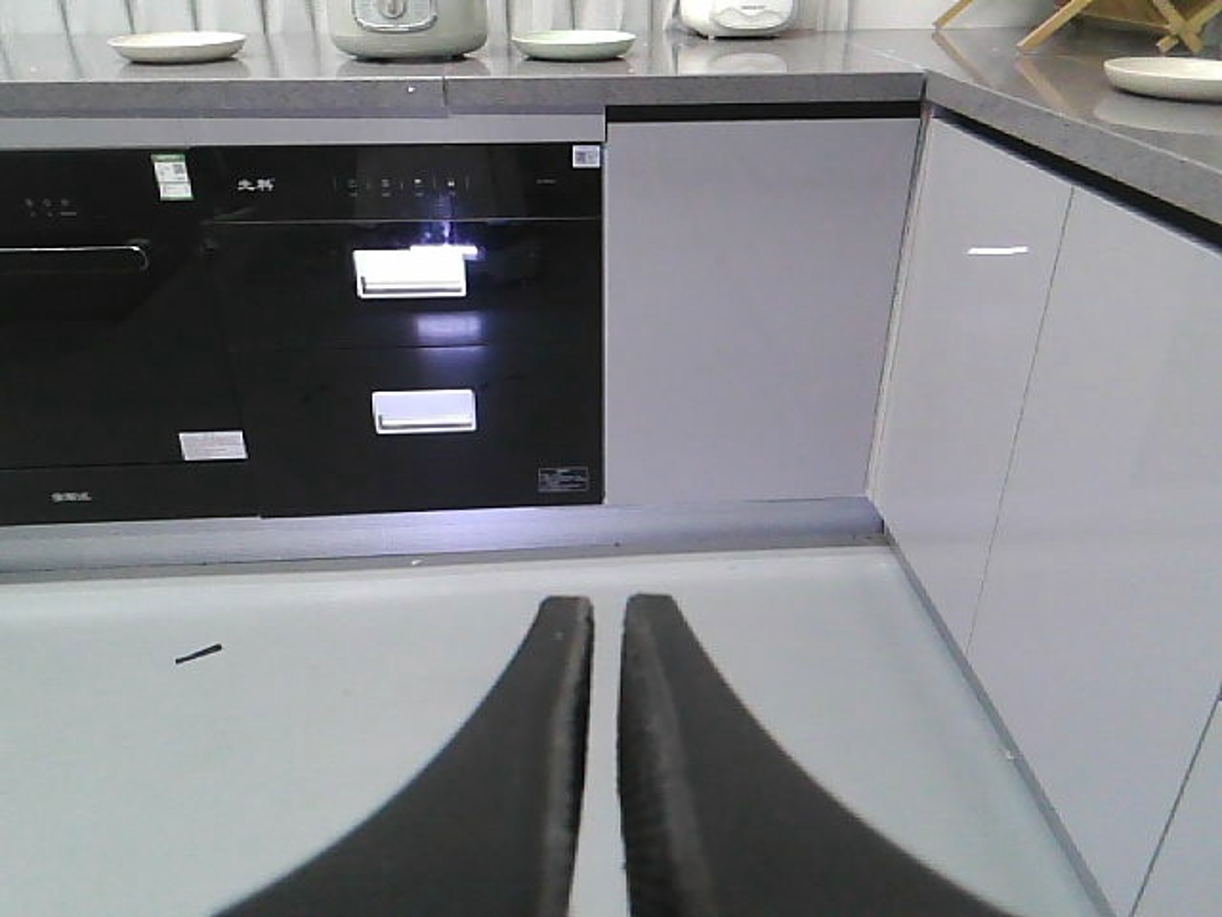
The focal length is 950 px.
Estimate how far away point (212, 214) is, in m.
1.388
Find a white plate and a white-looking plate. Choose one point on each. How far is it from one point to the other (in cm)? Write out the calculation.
White plate: pixel (176, 42), depth ≈ 150.1 cm
White-looking plate: pixel (569, 42), depth ≈ 143.7 cm
Offset across the image ≈ 61.7 cm
Depth offset = 150.1 - 143.7 = 6.4 cm
Straight-line distance = sqrt(offset across the image^2 + depth offset^2) = sqrt(61.7^2 + 6.4^2) = 62.0 cm
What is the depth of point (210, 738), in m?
1.339
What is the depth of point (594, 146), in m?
1.375
